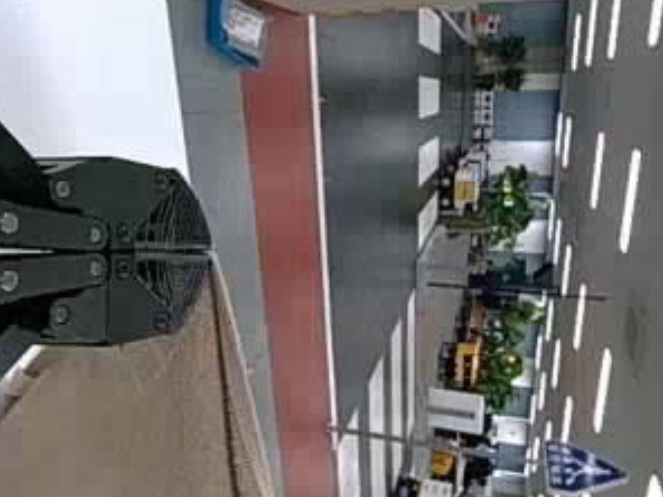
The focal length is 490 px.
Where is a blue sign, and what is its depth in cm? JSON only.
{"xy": [581, 473], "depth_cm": 303.7}
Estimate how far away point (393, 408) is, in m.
5.87
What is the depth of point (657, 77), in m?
5.19
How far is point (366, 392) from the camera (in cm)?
464.8
